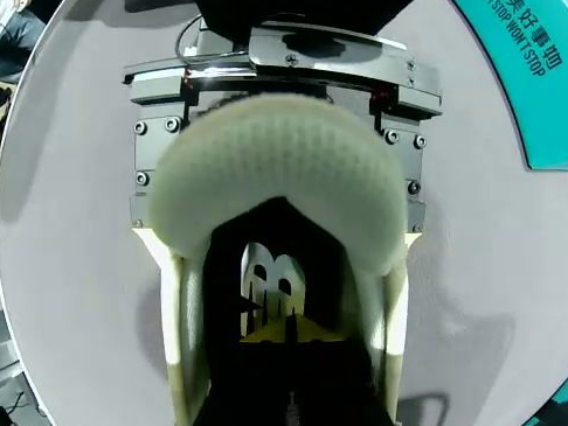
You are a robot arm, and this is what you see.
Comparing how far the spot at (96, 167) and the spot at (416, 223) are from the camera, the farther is the spot at (96, 167).
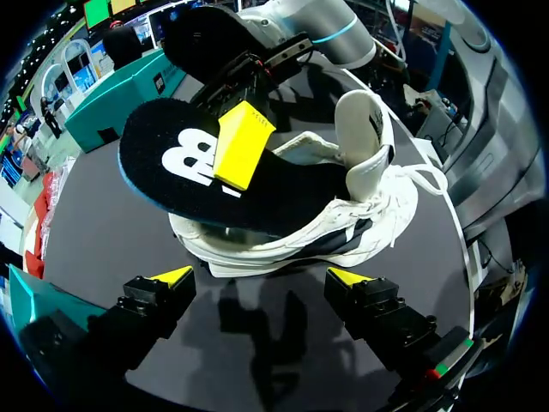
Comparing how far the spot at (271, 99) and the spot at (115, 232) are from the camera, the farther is the spot at (271, 99).
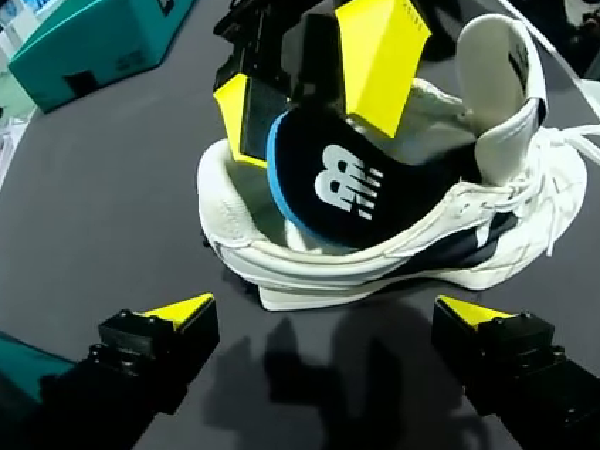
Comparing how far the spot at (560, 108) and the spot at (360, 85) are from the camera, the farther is the spot at (560, 108).
